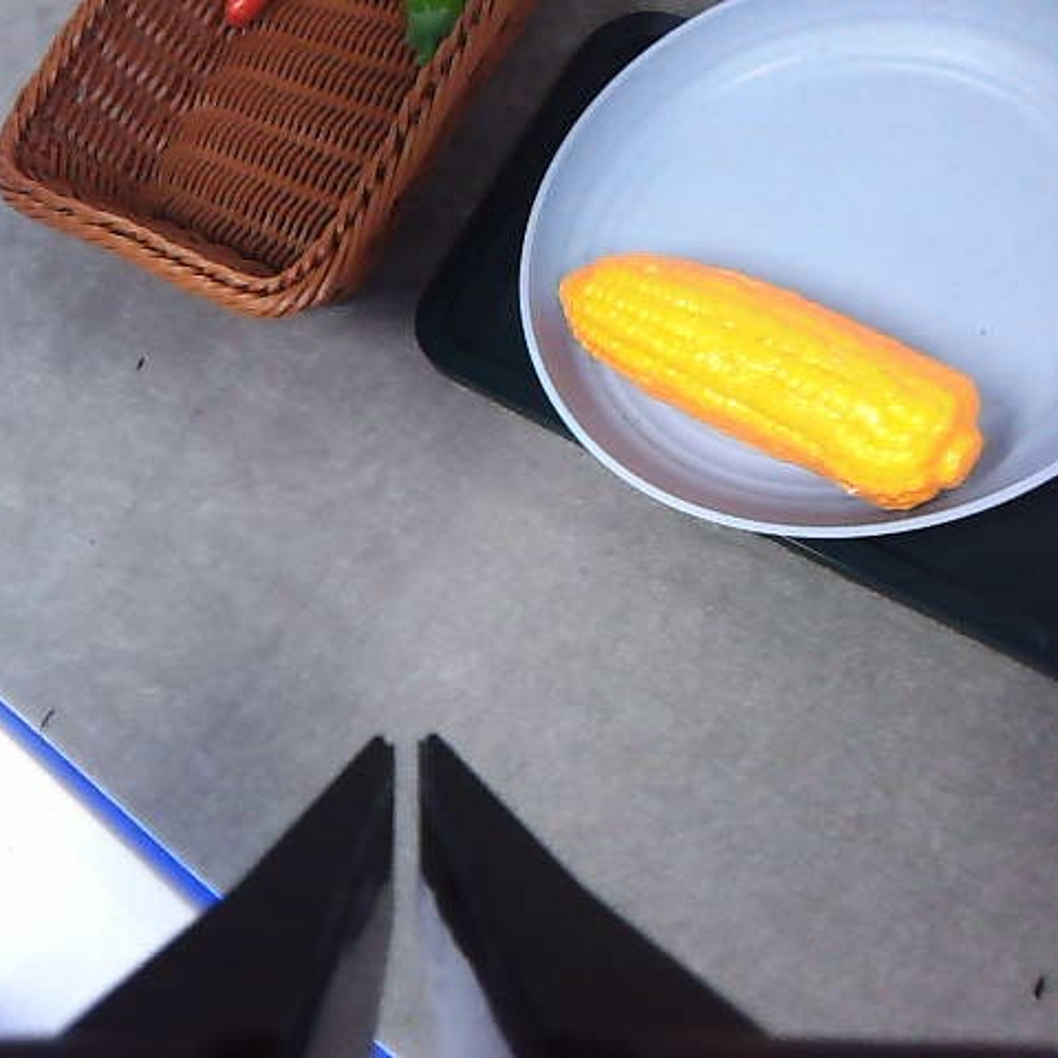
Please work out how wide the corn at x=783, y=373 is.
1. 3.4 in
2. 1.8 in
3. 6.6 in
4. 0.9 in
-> 2
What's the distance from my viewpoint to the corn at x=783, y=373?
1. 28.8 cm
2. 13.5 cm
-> 1
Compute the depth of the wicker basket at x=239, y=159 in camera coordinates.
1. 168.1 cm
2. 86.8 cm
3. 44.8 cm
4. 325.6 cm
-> 3
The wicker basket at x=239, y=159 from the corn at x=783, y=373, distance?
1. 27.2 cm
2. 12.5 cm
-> 1
